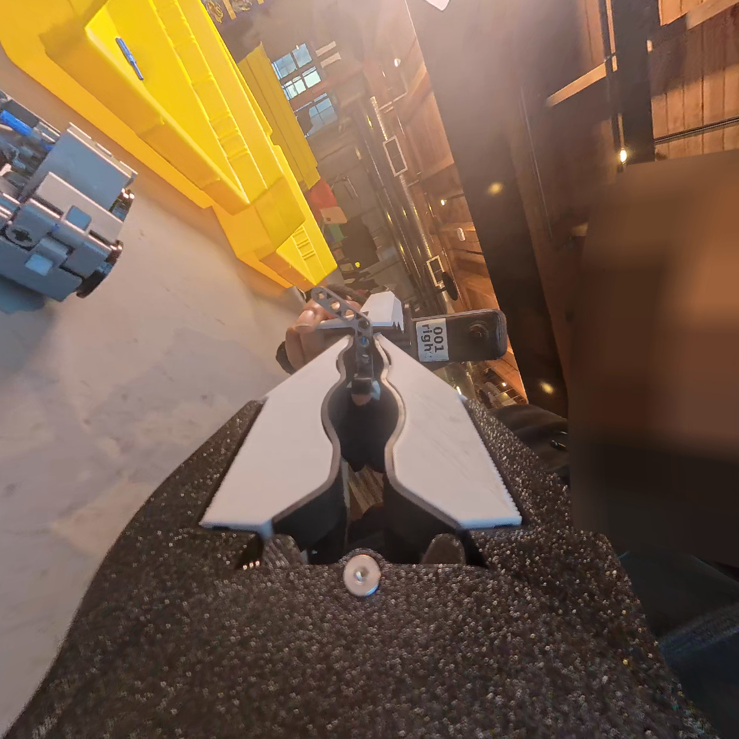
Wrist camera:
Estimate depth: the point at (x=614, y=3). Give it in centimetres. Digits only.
200.9
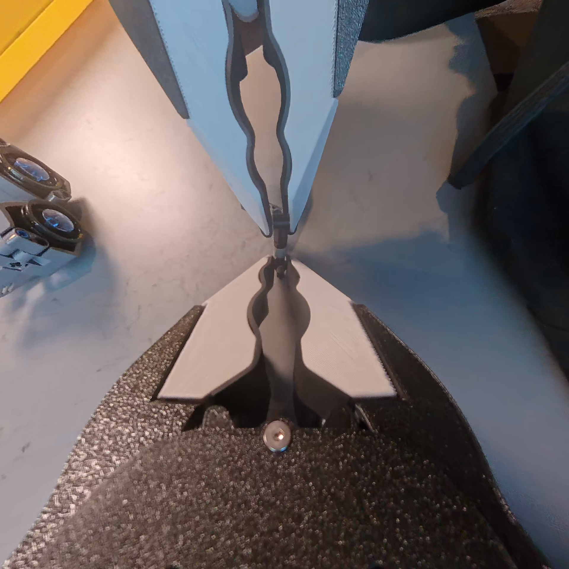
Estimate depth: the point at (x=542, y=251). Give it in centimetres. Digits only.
12.2
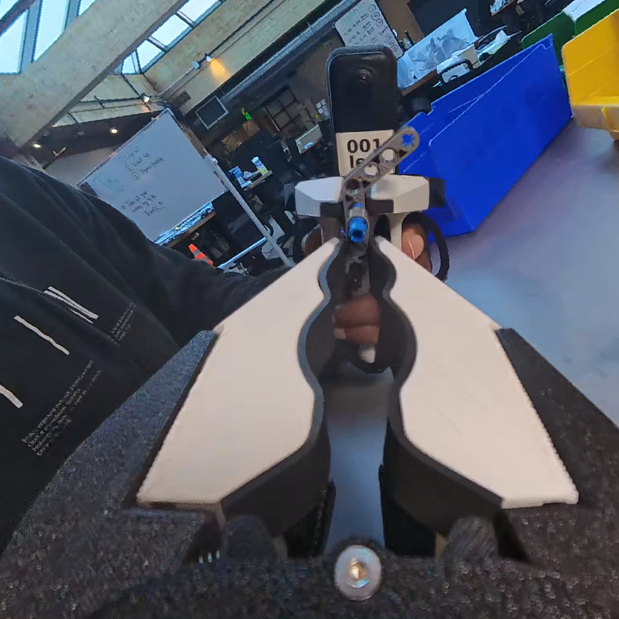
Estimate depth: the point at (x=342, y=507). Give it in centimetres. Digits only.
24.8
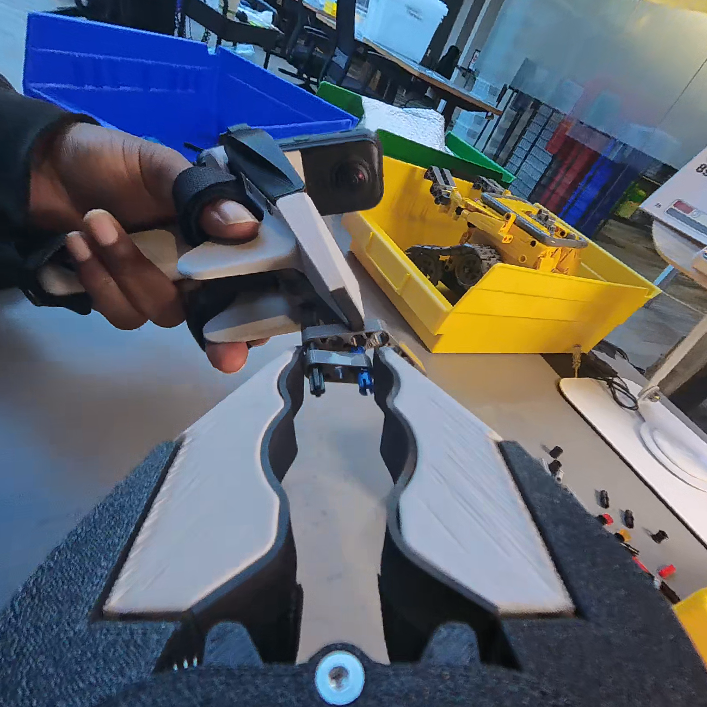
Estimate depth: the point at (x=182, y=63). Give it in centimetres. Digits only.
55.7
